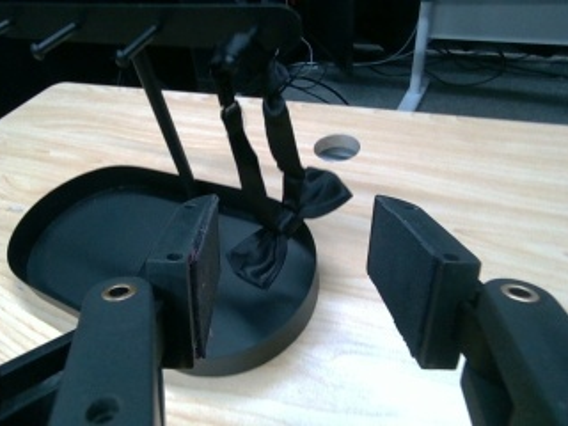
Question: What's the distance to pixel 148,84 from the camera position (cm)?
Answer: Roughly 27.7 cm

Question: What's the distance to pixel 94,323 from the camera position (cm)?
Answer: Roughly 5.9 cm

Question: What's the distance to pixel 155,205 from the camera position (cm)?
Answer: Roughly 38.9 cm

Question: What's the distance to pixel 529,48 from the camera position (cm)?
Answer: Roughly 171.5 cm

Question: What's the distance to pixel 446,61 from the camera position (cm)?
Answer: Roughly 183.3 cm

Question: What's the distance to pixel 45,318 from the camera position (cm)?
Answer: Roughly 31.0 cm

